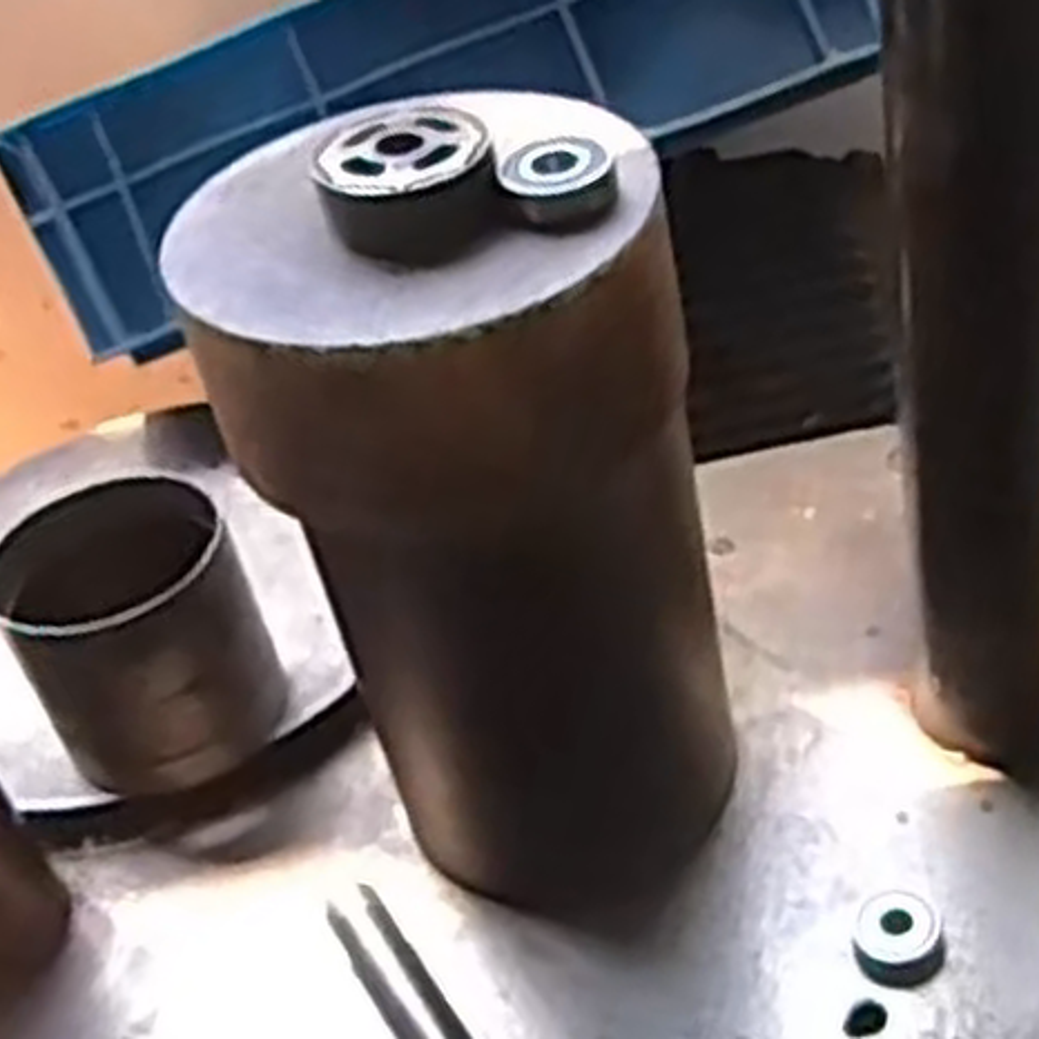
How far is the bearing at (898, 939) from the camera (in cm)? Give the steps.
Opposite edges: (898, 890), (898, 988)
Real size ≈ 3.4 cm
Size in the image = 988 - 890 = 98 px
Focal length ≈ 1600 px
Distance = focal length * real size / size in the image = 1600 * 3.4 / 98 = 55.5 cm
